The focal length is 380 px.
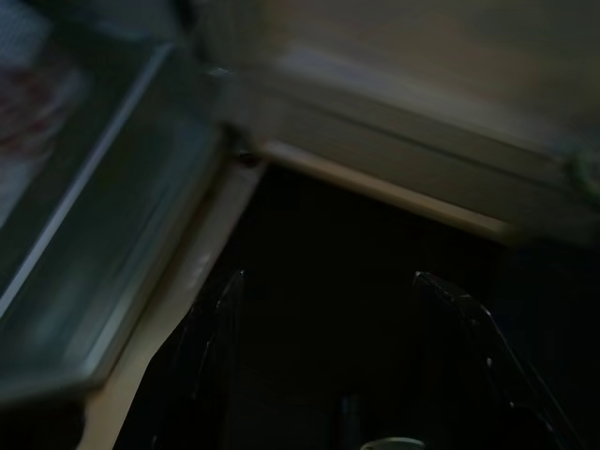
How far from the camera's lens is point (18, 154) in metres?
0.320

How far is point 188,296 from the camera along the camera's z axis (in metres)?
0.629

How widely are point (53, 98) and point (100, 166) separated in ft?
0.228

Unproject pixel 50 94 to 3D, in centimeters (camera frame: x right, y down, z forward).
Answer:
(-22.3, -11.4, 33.6)

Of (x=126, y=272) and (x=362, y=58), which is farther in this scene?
(x=126, y=272)

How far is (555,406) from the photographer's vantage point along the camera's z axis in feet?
0.204

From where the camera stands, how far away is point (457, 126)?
0.326 metres

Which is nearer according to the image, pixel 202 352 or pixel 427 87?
pixel 202 352

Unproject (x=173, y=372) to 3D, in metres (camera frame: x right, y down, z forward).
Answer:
(-0.023, 0.027, 0.069)

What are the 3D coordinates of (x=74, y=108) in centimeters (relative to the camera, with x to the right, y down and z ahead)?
(-21.3, -10.8, 35.6)

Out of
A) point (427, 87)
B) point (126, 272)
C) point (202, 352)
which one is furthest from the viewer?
point (126, 272)

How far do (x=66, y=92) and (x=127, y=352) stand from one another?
427 mm

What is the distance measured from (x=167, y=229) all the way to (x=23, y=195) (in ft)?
0.801

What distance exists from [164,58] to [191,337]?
1.243 feet

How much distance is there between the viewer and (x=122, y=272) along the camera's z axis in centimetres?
54.4

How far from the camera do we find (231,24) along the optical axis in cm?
33.6

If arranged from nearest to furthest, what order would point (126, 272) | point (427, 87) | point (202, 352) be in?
1. point (202, 352)
2. point (427, 87)
3. point (126, 272)

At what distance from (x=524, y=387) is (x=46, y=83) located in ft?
1.322

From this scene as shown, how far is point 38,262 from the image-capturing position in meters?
0.374

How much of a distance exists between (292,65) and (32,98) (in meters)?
0.225

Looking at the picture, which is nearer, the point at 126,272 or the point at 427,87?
the point at 427,87

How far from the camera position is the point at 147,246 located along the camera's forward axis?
557 millimetres

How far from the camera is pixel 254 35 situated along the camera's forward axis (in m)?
0.339
